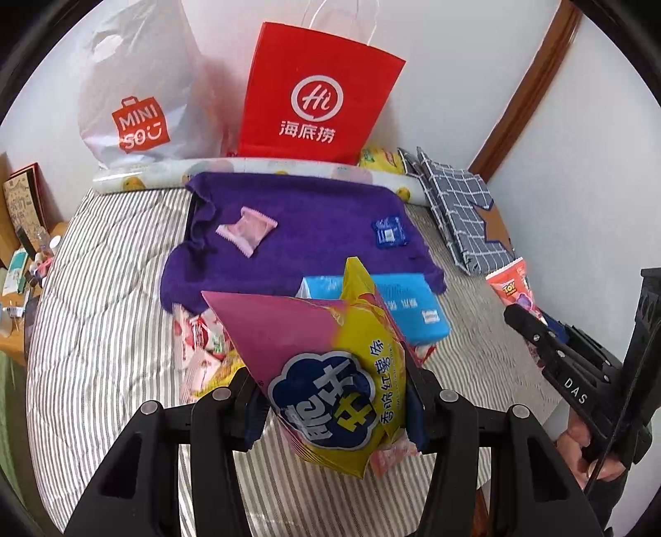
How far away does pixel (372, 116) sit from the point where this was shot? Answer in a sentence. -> Pixel (372, 116) is at a depth of 15 in.
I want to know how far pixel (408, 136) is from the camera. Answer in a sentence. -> The camera is separated from pixel (408, 136) by 22 in.
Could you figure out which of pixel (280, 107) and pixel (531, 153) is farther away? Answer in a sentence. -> For pixel (280, 107) versus pixel (531, 153), the deeper object is pixel (531, 153).
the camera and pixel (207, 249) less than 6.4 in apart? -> no
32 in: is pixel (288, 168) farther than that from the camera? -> no
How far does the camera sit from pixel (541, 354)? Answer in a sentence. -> The distance between the lens and pixel (541, 354) is 5 in.
